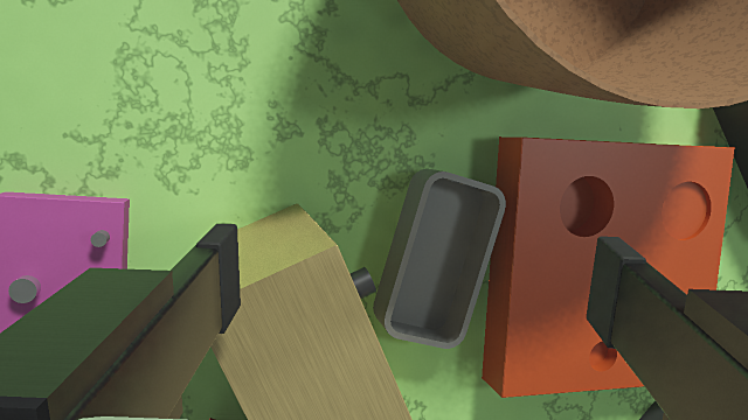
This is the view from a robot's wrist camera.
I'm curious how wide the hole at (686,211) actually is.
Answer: Approximately 0.04 m
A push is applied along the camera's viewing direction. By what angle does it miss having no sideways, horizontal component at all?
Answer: Approximately 16 degrees
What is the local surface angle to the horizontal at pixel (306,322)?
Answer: Approximately 0 degrees
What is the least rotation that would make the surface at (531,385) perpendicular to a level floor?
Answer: Approximately 90 degrees
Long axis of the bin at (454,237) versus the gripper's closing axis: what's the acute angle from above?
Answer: Approximately 75 degrees
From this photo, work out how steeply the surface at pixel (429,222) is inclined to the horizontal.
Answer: Approximately 0 degrees
